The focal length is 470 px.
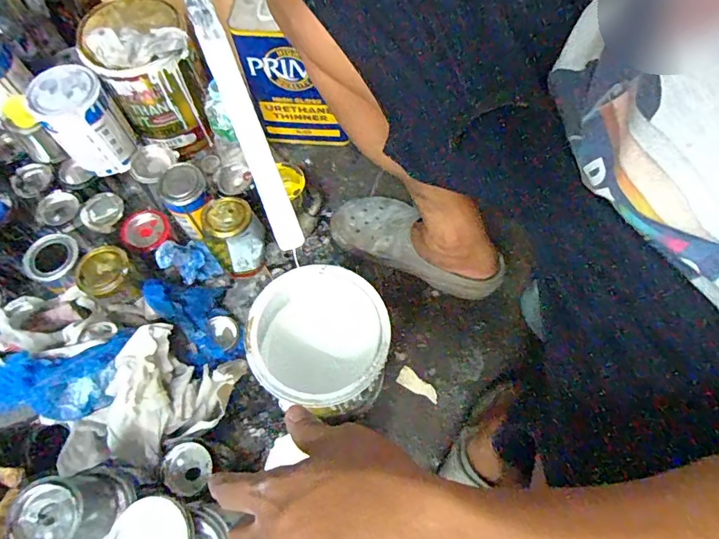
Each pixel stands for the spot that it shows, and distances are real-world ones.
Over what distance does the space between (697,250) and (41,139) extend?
2.932 feet

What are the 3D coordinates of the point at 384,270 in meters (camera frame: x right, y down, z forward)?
(0.041, 0.002, 0.769)

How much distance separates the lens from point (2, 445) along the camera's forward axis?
1.954 ft

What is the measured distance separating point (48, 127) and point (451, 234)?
601 mm

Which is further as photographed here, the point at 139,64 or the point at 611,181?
the point at 139,64

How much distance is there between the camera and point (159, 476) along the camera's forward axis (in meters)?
0.581

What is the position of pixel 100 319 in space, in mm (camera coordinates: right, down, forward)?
(-338, 65, 612)

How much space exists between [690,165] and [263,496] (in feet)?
0.992

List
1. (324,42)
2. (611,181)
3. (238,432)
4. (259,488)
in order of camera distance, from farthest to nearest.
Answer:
(238,432) > (324,42) > (611,181) > (259,488)

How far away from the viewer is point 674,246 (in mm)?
296

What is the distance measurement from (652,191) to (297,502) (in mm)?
269

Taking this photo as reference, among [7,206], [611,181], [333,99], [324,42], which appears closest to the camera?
[611,181]

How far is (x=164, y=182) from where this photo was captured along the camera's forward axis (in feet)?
2.291

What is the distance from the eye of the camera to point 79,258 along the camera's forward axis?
25.86 inches

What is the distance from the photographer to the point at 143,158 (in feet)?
2.513

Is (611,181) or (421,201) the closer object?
(611,181)

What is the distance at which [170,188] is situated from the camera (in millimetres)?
686

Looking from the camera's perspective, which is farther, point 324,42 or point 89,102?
point 89,102

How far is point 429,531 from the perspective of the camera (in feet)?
0.653

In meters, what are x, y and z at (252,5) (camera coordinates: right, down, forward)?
(-0.152, -0.376, 0.666)

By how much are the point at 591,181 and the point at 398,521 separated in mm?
250

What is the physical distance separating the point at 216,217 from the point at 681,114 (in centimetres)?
57.4

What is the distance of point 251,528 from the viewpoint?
0.887 ft
